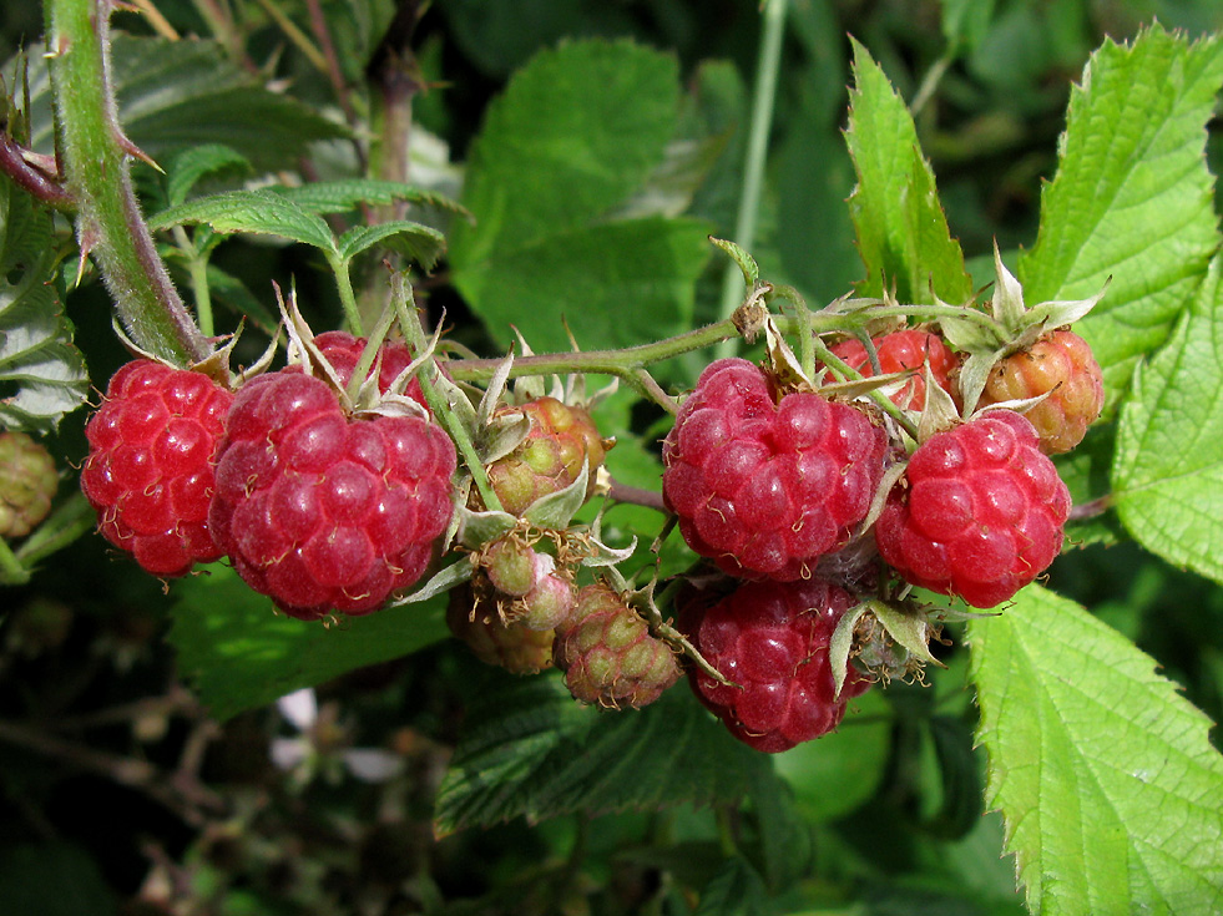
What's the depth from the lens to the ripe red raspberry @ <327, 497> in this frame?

10.3cm

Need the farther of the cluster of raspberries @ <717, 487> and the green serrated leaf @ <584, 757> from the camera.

The green serrated leaf

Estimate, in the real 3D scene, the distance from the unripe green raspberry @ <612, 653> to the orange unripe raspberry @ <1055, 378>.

4.1cm

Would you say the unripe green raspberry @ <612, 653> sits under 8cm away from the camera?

No

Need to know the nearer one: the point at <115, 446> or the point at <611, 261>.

The point at <115, 446>

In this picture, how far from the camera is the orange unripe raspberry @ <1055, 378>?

11.7cm

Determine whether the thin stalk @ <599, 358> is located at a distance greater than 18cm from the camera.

No

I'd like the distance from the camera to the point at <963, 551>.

10.9cm

